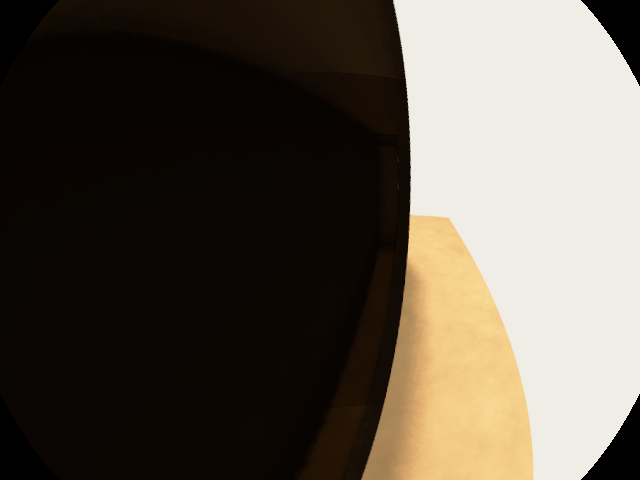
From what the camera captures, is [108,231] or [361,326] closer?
[108,231]

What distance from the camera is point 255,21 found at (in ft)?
0.41

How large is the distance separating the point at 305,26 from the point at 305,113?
0.784 ft

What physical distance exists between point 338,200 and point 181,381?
0.59 meters

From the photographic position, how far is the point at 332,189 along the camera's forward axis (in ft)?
1.90

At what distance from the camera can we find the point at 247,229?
0.860 ft

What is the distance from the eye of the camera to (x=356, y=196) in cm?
89.8

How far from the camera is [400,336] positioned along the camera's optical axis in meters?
1.06

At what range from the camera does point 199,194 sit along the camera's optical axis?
0.607ft

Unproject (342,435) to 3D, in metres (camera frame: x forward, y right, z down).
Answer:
(0.591, 0.089, 0.772)

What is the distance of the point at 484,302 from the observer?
1.15 metres

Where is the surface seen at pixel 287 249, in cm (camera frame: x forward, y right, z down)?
(36.6, -5.6, 1.6)

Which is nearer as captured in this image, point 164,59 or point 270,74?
point 164,59

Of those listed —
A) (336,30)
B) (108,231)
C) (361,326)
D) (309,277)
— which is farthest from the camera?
(361,326)

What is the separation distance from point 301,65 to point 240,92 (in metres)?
0.12

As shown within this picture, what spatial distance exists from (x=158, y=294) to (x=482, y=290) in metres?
1.80

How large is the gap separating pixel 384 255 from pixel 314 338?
1.55 m

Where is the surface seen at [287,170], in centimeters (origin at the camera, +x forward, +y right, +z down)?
(34.4, -5.5, -11.7)

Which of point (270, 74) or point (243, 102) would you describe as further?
point (270, 74)

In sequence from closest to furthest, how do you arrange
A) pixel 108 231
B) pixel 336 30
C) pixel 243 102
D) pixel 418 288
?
pixel 108 231
pixel 336 30
pixel 243 102
pixel 418 288

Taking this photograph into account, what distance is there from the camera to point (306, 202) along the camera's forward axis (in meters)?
0.43

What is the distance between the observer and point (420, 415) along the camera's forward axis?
61.0 cm

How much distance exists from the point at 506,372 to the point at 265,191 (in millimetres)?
1316
